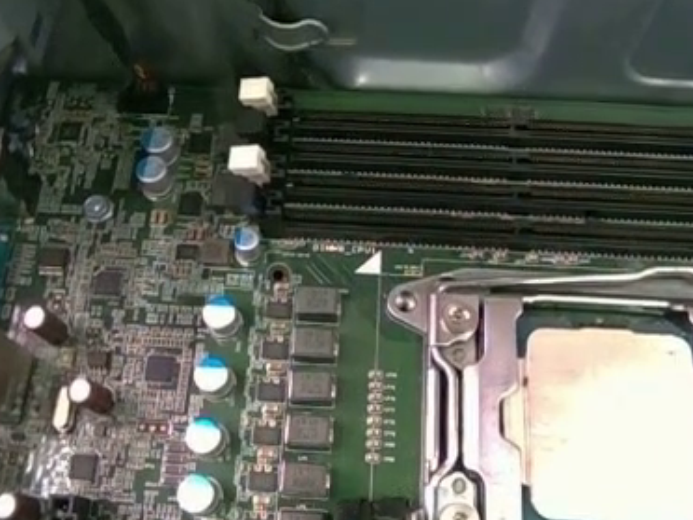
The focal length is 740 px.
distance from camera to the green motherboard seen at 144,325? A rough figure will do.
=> 184 millimetres
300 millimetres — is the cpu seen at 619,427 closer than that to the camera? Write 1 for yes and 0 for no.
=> 1
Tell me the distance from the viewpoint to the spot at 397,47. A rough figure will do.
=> 200 millimetres
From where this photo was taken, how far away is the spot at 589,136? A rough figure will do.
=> 199 millimetres
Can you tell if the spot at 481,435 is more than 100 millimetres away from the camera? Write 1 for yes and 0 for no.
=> 1
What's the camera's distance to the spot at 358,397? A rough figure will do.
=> 177 millimetres
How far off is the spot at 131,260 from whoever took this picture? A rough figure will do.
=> 190 millimetres
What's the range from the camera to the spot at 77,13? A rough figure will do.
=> 180 millimetres
